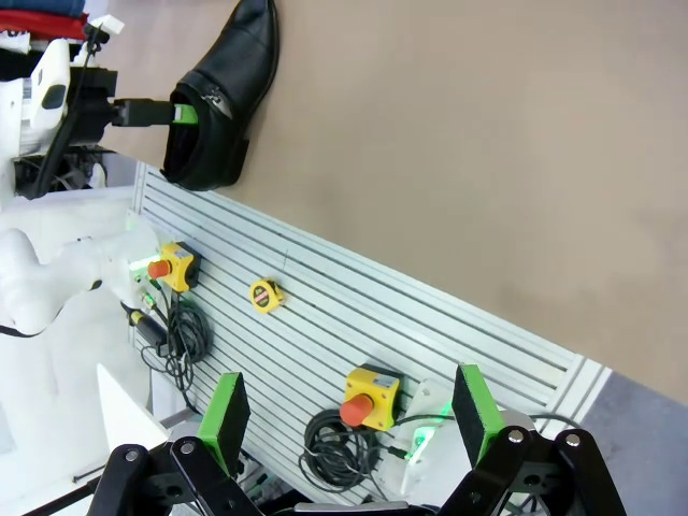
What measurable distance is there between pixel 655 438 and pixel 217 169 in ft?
5.19

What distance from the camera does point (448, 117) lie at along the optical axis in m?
0.35

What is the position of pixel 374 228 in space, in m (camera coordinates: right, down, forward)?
(0.034, -0.039, 0.412)

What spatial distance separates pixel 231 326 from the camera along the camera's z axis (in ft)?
2.54

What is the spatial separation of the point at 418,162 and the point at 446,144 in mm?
34

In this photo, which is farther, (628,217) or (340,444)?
(340,444)

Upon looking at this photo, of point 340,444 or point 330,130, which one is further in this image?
point 340,444

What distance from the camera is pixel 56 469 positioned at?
170.6 cm

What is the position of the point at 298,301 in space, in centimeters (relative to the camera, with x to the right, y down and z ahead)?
(-7.6, 6.3, 66.6)

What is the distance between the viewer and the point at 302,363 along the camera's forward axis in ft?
2.26

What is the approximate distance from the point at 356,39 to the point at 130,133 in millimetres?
490

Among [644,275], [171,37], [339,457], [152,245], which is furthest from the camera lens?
[152,245]

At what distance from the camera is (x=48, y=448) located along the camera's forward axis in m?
1.63

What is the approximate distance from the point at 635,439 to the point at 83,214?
262.8 centimetres

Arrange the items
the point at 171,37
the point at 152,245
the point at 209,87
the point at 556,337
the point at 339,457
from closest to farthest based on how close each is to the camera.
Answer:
the point at 556,337, the point at 209,87, the point at 171,37, the point at 339,457, the point at 152,245

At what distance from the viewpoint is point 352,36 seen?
1.247 ft

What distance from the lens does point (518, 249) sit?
337mm

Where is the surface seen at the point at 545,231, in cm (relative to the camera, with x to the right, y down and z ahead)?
(18.4, -3.0, 32.0)

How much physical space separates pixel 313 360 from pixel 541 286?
0.44 m

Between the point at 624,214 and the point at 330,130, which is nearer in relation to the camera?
the point at 624,214

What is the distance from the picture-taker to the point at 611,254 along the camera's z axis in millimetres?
290

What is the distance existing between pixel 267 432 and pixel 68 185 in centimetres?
307.0

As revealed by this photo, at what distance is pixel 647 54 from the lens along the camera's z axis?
0.23 meters
